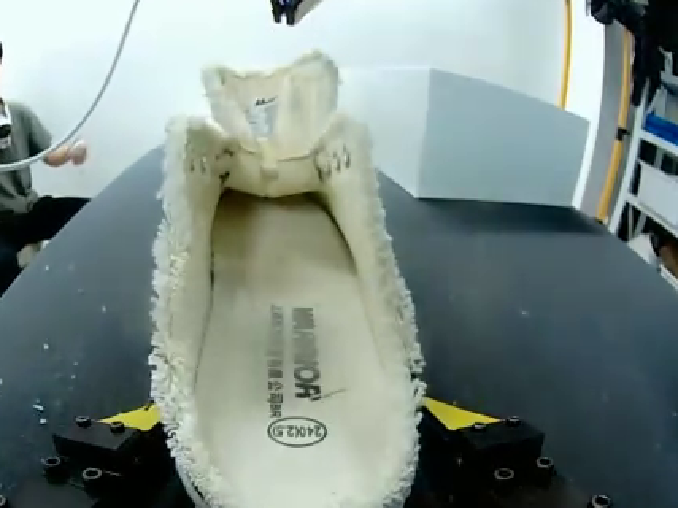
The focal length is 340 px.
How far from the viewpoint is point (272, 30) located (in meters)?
1.21

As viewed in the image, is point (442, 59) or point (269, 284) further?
point (442, 59)

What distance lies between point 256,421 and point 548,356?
0.528 feet

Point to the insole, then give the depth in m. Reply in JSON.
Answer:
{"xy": [286, 337], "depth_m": 0.125}

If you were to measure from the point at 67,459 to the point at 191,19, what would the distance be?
1591mm

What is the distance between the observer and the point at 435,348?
161 millimetres

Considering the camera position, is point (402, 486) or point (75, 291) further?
point (75, 291)

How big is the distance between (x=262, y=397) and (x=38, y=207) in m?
1.32

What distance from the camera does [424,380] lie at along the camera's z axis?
142 millimetres

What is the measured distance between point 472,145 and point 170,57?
139.4 cm

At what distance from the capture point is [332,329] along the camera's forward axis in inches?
5.14

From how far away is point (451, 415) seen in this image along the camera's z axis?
8.7cm

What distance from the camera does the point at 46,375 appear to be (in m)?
0.11

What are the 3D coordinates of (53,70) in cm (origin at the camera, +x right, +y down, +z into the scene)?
(-128.4, -92.4, 96.1)

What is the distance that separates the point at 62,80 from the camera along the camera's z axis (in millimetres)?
1008

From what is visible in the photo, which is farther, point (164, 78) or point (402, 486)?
point (164, 78)

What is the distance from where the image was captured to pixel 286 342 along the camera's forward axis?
0.12m

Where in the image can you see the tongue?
[267, 110]

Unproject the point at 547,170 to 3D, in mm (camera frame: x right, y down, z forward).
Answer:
(283, -118, 383)
